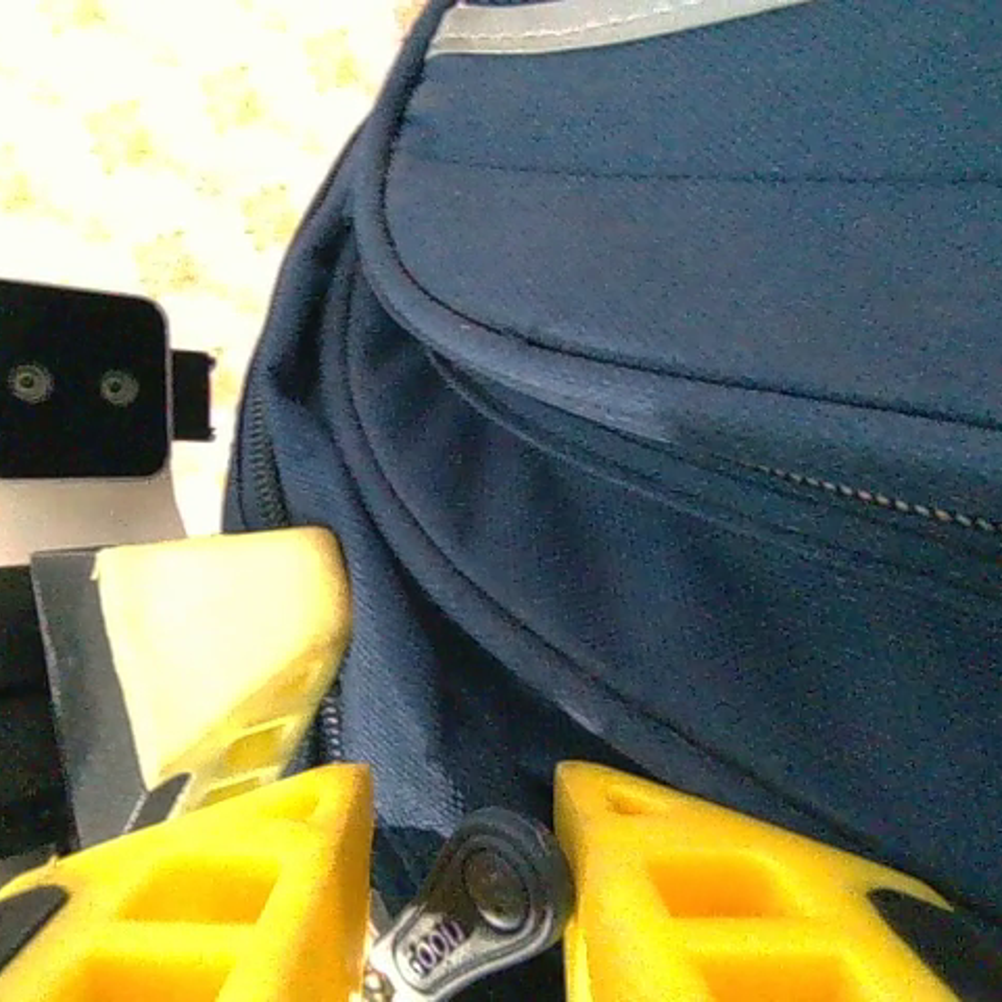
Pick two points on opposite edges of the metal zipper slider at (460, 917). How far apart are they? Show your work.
Actual size ≈ 1.3 cm
Endpoints: (422, 891), (521, 961)
Apparent size = √((521 - 422)² + (961 - 891)²) = 121 px
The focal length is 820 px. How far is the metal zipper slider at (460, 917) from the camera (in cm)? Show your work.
Distance from the camera = focal length × actual size / apparent size = 820 × 1.3 / 121 = 8.8 cm
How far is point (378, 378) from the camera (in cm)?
12.1
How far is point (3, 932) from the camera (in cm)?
5.8
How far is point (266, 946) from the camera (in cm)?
5.7
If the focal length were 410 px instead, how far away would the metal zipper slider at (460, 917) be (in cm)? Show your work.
Distance from the camera = focal length × actual size / apparent size = 410 × 1.3 / 121 = 4.4 cm
